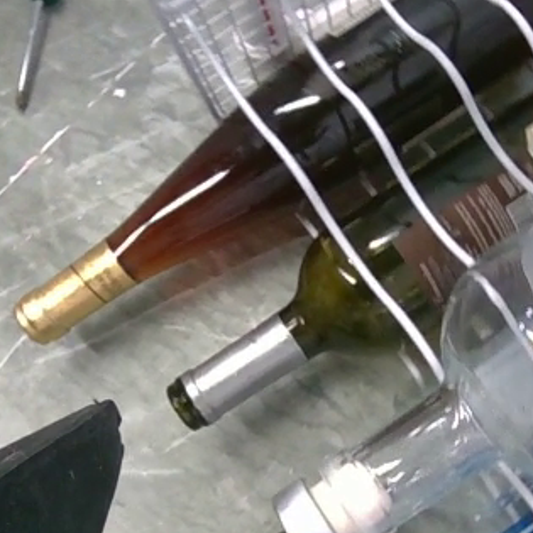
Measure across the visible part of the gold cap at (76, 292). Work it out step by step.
True size ≈ 6.0 cm
Edge pixels: (24, 329), (118, 263)
Apparent size = √((118 − 24)² + (329 − 263)²) = 115 px
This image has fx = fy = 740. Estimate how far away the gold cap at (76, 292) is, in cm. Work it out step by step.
Depth = focal length × true size / apparent size = 740 × 6.0 / 115 = 38.6 cm
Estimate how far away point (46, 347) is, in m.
0.428
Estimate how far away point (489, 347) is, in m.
0.237
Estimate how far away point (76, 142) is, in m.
0.454
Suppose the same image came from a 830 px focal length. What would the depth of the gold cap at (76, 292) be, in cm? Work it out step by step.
Depth = focal length × true size / apparent size = 830 × 6.0 / 115 = 43.3 cm
